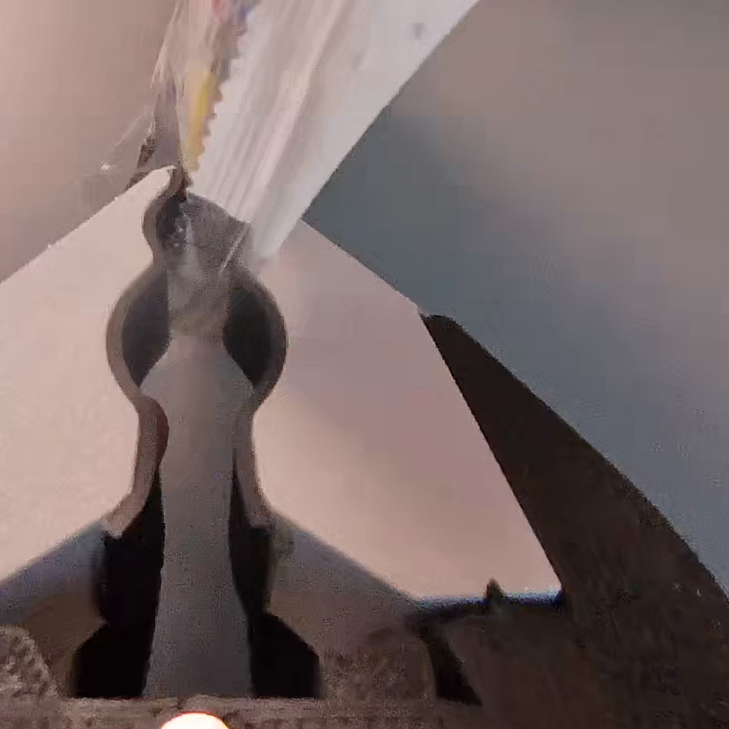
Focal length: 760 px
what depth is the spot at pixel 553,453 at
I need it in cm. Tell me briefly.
Seen from the camera, the spot at pixel 553,453 lies at a depth of 8.6 centimeters.
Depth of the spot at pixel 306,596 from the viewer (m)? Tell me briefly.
The spot at pixel 306,596 has a depth from the camera of 0.075 meters.
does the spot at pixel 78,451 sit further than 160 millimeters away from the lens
Nope.
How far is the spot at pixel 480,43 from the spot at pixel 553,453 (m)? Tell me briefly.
Between the spot at pixel 480,43 and the spot at pixel 553,453, the distance is 0.221 meters.
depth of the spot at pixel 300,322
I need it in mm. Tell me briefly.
Looking through the camera, the spot at pixel 300,322 is about 96 millimeters away.
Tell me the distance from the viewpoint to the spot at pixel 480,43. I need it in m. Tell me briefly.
In camera coordinates, the spot at pixel 480,43 has a depth of 0.269 meters.
